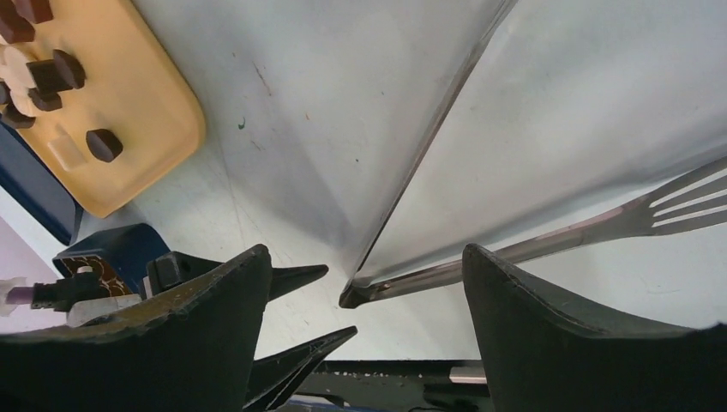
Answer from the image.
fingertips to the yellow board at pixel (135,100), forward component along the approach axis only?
19.2 cm

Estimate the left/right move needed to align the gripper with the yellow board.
Left 20.1 cm

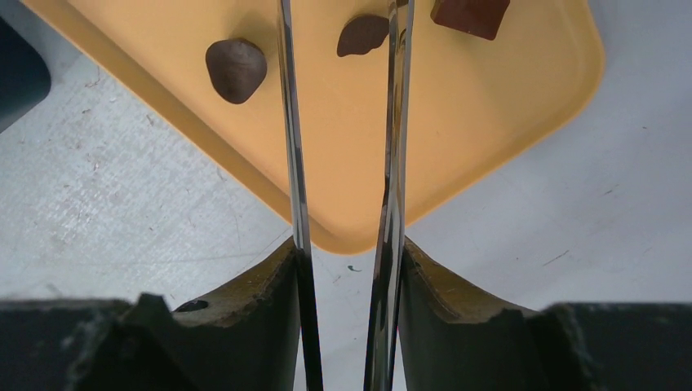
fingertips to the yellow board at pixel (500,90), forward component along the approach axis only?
11.1 cm

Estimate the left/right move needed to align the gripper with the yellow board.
Right 9.7 cm

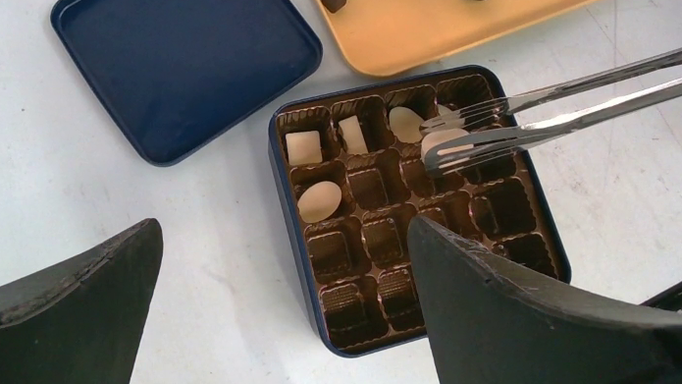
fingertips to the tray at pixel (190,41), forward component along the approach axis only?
25.4 cm

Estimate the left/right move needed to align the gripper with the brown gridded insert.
Right 16.5 cm

